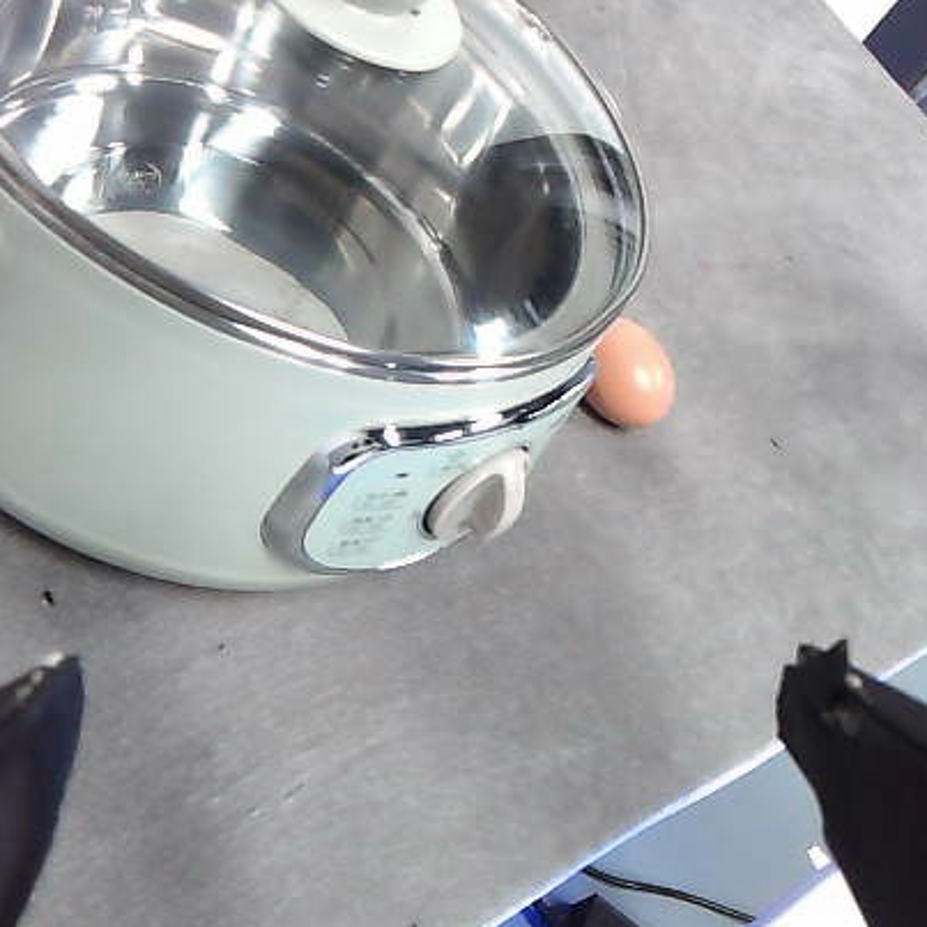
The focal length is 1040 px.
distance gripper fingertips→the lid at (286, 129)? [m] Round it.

0.32

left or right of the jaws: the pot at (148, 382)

left

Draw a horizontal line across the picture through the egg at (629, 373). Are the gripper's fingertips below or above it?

below

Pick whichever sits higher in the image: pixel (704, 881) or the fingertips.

the fingertips

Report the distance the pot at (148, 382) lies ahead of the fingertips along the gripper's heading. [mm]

139

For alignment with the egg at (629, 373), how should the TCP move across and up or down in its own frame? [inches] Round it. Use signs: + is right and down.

[4, 2]

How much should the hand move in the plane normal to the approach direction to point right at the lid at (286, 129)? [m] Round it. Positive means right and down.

[-0.06, -0.06]

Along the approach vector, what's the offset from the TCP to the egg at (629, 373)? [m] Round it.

0.37

